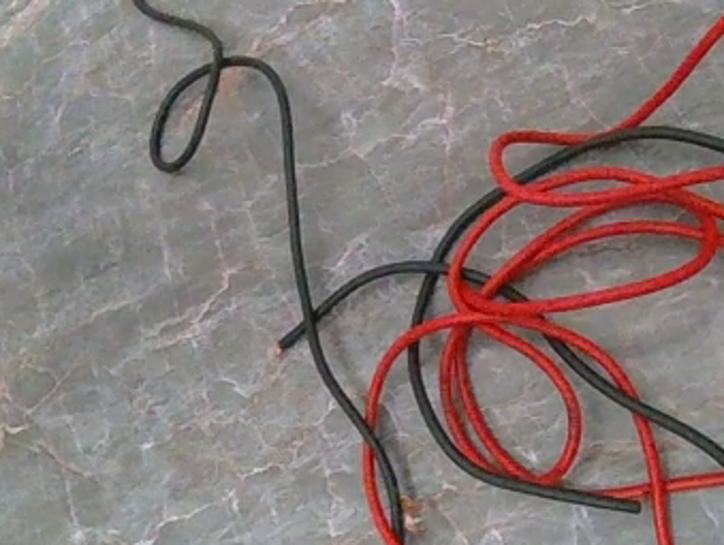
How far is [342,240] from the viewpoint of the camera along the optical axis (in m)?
0.261

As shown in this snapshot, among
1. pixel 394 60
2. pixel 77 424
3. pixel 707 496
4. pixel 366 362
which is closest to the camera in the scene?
pixel 707 496

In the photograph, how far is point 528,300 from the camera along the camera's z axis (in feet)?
0.733

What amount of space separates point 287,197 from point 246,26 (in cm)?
7.6

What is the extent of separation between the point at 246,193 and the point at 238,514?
10.3 cm

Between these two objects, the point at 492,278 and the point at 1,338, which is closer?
the point at 492,278

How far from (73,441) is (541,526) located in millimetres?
167

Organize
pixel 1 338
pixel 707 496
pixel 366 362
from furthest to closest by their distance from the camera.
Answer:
pixel 1 338 → pixel 366 362 → pixel 707 496

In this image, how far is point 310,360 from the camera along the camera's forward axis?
25.6 centimetres

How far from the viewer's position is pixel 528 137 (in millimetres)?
227

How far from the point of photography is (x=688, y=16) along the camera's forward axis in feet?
0.736

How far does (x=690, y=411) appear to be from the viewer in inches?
7.81

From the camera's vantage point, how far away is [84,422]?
293mm

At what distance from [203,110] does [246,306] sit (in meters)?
0.066

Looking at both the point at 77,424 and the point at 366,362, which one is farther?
the point at 77,424

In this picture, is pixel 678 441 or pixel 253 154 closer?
pixel 678 441

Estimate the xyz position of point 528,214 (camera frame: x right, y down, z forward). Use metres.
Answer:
(0.047, -0.016, 0.233)

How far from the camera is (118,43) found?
0.331 m

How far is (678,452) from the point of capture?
0.648ft

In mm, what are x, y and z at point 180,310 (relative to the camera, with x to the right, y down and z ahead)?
(-59, 13, 284)

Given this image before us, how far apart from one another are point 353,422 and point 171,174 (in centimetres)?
12.0

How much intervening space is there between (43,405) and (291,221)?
0.118 meters

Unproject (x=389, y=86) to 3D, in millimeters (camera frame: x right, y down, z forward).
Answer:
(9, -58, 266)
